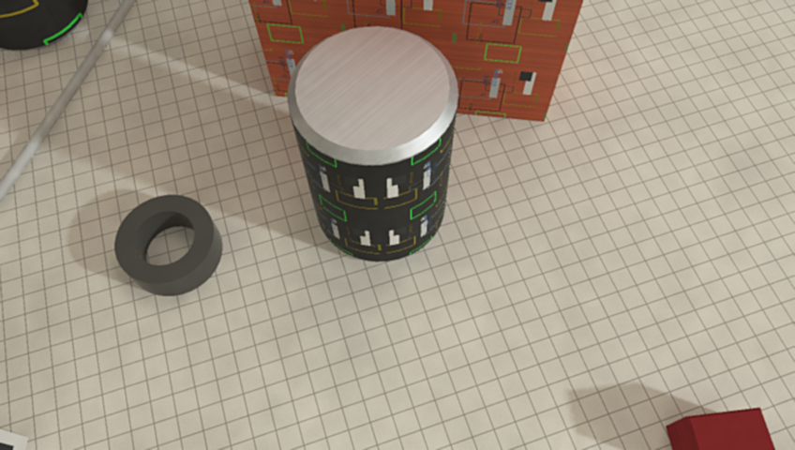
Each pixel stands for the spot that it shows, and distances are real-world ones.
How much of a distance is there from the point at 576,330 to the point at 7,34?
390 mm

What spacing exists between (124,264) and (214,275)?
0.05 meters

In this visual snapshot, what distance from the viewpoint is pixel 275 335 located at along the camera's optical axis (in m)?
0.34

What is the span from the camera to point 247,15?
1.460 ft

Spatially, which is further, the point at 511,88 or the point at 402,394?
the point at 511,88

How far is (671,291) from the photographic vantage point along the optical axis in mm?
353

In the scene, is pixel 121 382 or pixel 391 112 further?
pixel 121 382

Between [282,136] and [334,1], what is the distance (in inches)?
3.83

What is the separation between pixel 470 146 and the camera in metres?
0.40

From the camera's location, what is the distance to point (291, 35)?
361mm

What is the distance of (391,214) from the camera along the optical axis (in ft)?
1.01

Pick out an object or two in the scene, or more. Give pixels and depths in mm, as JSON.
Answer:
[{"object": "can", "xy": [375, 139], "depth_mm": 267}]

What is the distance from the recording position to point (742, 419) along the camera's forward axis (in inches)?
11.64

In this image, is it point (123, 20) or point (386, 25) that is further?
point (123, 20)

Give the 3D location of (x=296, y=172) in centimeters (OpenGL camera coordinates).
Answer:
(-6.0, 3.2, -38.9)

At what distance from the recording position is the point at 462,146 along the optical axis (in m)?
0.40

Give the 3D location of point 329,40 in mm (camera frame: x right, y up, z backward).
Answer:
(-30, 82, -291)

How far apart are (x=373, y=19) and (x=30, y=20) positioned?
22.8 cm
